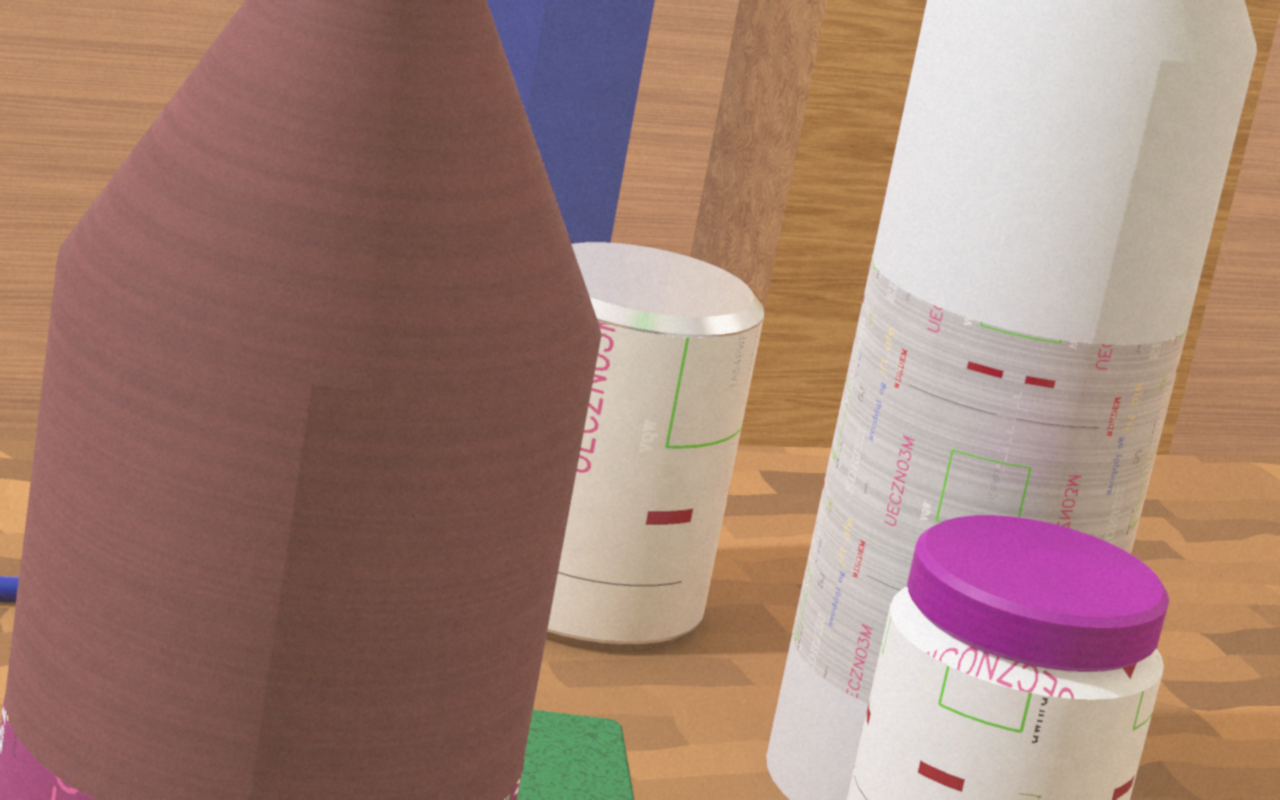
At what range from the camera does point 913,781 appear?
2.535 feet

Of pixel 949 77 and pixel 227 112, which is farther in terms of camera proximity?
pixel 949 77

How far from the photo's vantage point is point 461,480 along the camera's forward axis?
18.52 inches

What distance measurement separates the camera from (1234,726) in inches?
38.65

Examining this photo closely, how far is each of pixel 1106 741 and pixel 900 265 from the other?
14.3 cm

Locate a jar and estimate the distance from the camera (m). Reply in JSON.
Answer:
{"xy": [1013, 668], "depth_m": 0.756}

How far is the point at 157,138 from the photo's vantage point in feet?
1.569

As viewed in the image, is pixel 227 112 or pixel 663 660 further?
pixel 663 660

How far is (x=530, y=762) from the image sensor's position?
0.801 metres

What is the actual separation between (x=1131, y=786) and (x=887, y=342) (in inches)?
5.35

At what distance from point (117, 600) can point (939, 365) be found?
0.380m

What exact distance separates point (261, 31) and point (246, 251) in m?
0.035

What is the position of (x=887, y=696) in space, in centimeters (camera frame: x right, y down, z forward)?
(6.2, 7.5, 78.0)

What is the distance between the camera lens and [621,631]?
0.946 meters

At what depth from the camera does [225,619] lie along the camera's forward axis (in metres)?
0.470

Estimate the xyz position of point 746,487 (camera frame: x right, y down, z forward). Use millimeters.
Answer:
(38, 31, 1103)

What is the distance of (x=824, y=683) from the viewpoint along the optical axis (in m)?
0.862

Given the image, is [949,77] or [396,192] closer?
[396,192]
